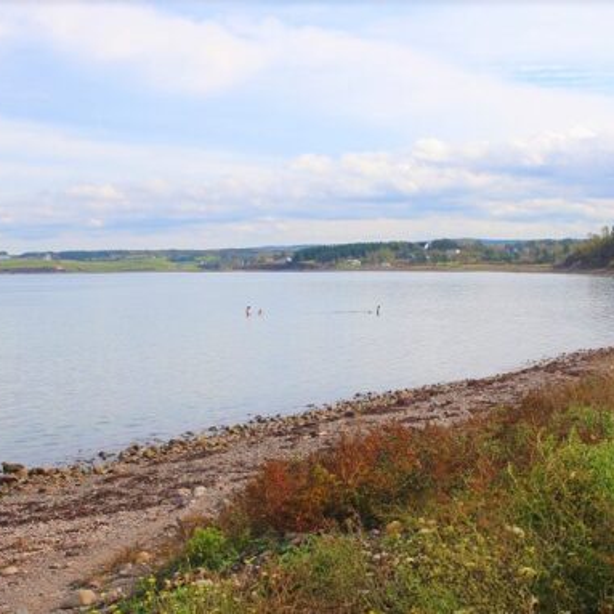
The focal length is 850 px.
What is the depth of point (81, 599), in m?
9.05
